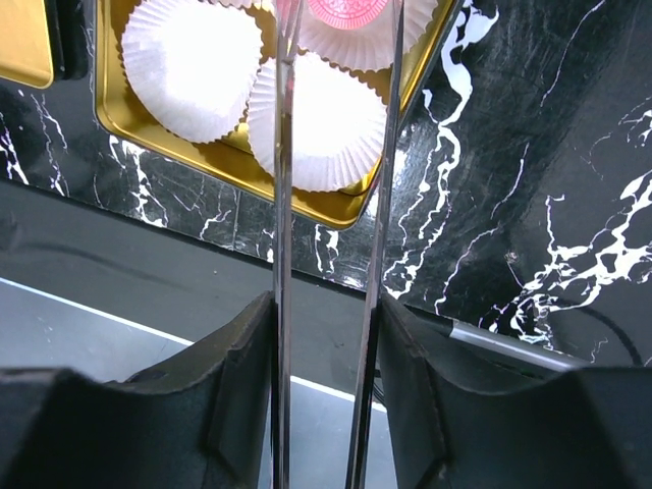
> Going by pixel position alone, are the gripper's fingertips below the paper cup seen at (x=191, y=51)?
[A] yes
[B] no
[A] yes
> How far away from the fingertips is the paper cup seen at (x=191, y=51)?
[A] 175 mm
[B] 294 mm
[A] 175 mm
